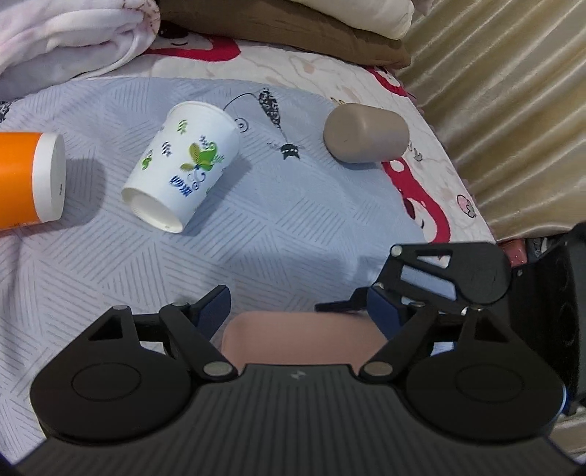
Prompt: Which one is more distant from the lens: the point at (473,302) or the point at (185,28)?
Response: the point at (185,28)

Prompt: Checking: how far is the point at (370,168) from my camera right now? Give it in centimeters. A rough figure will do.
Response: approx. 38 centimeters

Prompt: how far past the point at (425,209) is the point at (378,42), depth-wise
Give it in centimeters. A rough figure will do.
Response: approx. 7 centimeters

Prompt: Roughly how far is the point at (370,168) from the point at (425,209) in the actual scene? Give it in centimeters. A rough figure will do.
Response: approx. 17 centimeters

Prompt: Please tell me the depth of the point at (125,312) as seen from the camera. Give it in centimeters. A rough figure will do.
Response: approx. 8 centimeters

